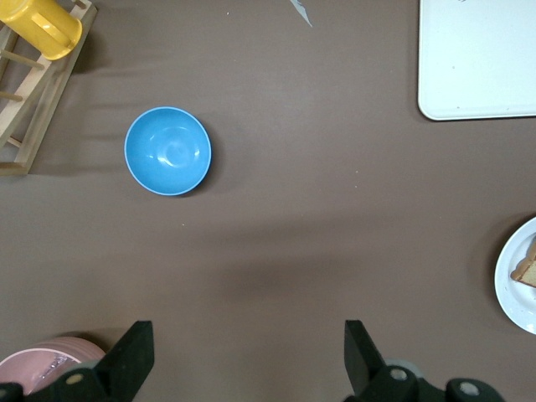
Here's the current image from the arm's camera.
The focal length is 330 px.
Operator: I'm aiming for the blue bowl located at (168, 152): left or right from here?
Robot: Left, judging by the image.
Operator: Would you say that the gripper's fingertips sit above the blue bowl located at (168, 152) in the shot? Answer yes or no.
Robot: No.
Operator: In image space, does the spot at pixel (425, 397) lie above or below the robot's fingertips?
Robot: The spot at pixel (425, 397) appears below the robot's fingertips in the picture.
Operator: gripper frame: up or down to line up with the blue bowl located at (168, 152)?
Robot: It's up in the gripper's frame.
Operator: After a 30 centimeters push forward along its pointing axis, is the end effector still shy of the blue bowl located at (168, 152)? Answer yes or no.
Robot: yes
